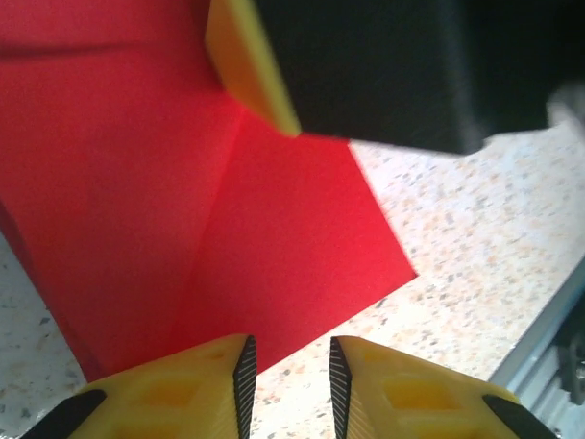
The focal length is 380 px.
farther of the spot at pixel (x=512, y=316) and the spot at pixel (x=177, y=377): the spot at pixel (x=512, y=316)
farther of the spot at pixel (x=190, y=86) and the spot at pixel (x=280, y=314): the spot at pixel (x=280, y=314)
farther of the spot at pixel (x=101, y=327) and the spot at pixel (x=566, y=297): the spot at pixel (x=566, y=297)
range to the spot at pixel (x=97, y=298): 0.094 m
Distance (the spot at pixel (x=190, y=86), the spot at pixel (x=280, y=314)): 0.077 m
